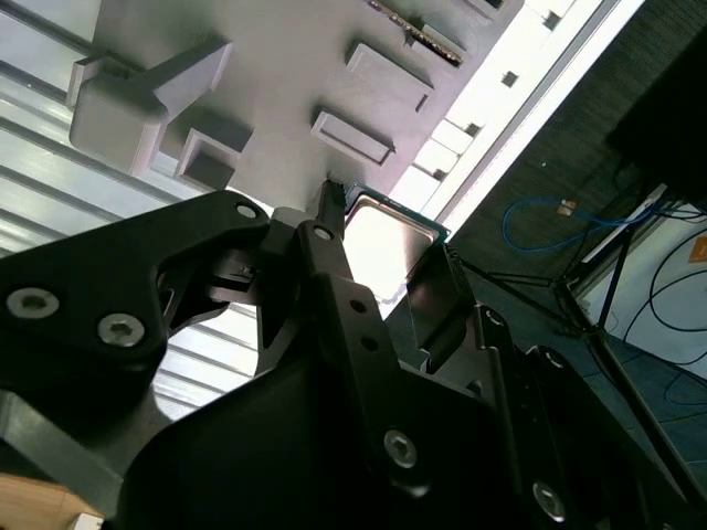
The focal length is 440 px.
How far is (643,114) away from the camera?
1115 millimetres

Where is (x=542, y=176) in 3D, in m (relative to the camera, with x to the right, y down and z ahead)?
(0.544, -0.248, 1.244)

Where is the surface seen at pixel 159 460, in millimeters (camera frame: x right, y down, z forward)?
(-24, 25, 55)

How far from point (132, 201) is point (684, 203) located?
1292 millimetres

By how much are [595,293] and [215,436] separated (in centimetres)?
145.7

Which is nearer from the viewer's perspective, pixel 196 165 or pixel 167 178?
pixel 196 165

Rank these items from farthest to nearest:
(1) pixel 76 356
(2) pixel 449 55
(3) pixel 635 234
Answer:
(3) pixel 635 234 → (2) pixel 449 55 → (1) pixel 76 356

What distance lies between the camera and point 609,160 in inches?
47.86

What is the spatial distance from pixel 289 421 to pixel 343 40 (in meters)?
0.261

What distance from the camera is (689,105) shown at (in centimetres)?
103.6

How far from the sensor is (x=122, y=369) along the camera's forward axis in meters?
0.061

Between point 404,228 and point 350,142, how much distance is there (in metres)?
0.174

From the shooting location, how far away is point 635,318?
1368 mm

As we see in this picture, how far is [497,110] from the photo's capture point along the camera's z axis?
304 mm

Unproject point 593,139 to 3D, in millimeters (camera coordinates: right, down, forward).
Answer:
(657, -335, 1181)

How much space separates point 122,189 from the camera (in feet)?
1.103

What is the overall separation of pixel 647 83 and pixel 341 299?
4.391 ft

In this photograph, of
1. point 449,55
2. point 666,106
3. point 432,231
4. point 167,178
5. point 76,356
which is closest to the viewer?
point 76,356

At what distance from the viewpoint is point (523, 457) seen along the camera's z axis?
0.073 metres

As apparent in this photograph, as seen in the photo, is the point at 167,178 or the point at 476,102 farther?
the point at 167,178

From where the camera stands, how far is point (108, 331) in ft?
0.209

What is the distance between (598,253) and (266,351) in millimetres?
1191

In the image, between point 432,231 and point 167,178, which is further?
point 167,178
